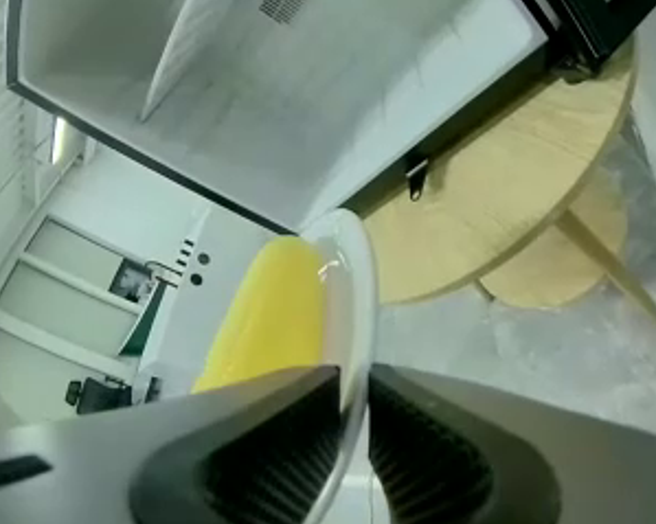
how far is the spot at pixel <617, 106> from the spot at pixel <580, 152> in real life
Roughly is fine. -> roughly 5 centimetres
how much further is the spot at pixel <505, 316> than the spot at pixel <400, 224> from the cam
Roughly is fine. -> 56 centimetres.
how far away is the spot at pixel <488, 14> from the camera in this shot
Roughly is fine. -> Approximately 26 centimetres.
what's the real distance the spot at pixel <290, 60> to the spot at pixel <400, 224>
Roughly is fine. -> It comes to 31 centimetres.
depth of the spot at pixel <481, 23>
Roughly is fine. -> Roughly 27 centimetres from the viewpoint.
